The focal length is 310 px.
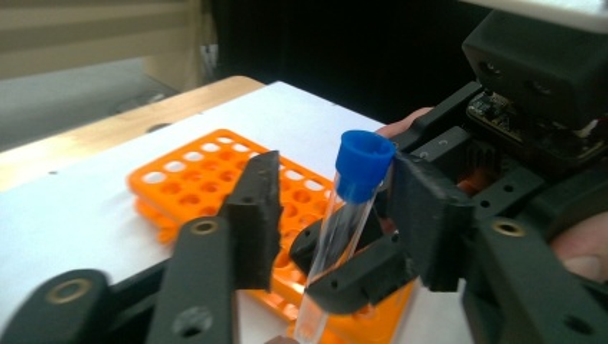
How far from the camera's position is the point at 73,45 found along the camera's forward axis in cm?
128.0

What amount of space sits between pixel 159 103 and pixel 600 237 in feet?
1.79

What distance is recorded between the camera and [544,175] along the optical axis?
110 mm

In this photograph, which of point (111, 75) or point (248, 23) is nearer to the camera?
point (248, 23)

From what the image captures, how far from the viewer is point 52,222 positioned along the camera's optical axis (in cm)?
27.6

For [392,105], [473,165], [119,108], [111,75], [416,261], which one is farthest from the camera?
[111,75]

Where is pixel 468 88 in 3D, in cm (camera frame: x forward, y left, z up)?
(14.0, -7.4, 3.8)

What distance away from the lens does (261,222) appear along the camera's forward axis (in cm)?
7.3

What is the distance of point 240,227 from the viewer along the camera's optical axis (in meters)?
0.07

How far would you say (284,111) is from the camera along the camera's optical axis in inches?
20.01

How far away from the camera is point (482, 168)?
13.2 centimetres

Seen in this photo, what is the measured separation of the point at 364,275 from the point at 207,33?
6.230ft

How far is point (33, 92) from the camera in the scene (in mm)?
1735

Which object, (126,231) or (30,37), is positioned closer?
(126,231)

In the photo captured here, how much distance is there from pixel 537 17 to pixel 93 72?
8.227ft

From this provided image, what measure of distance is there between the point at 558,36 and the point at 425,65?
100.8 cm

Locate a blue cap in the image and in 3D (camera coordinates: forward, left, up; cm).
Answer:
(357,166), at (9.0, -1.6, 0.1)

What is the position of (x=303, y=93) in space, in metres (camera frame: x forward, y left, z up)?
(0.570, 0.001, 0.143)
